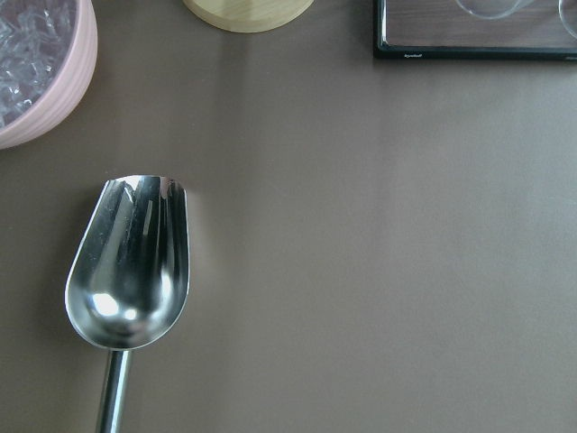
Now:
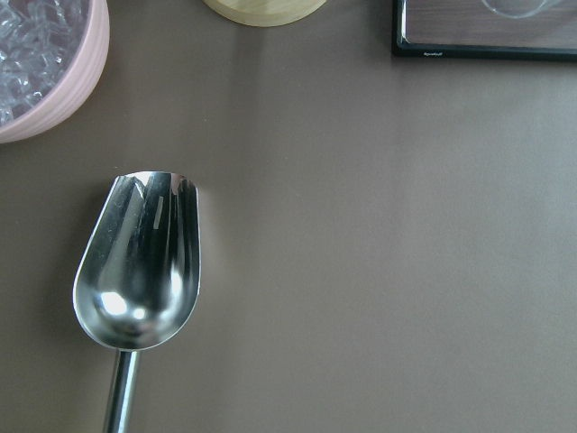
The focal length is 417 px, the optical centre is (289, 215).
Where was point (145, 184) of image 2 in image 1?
[135, 188]
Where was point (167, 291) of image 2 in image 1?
[157, 293]
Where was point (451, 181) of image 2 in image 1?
[434, 179]
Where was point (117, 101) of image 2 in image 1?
[107, 108]
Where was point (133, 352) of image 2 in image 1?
[125, 351]
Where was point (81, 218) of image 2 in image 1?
[73, 222]
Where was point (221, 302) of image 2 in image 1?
[211, 302]
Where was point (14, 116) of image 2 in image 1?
[5, 123]
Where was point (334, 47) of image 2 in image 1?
[317, 51]
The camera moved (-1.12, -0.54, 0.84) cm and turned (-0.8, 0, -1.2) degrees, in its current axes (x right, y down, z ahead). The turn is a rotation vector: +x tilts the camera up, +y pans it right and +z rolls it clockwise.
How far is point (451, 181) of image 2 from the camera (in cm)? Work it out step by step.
In image 1: (434, 179)
Lens distortion: small
Without the rotation = (434, 179) rotated by (0.8, 0, 1.2) degrees = (435, 176)
Shift in x = 435 - 451 = -16 px
Pixels from centre = 435 - 289 = 146 px
Depth = (focal length * move right - pixels from centre * move ahead) / shift = (417 * (-1.12) - 146 * 0.84) / (-16) = (-467.04 - 122.64) / (-16) = -589.68 / (-16) = 36.9 cm
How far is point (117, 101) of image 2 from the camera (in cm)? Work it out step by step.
In image 1: (107, 108)
Lens distortion: small
Without the rotation = (107, 108) rotated by (0.8, 0, 1.2) degrees = (109, 98)
Shift in x = 109 - 117 = -8 px, too small to triangulate
Depth: about 37.6 cm
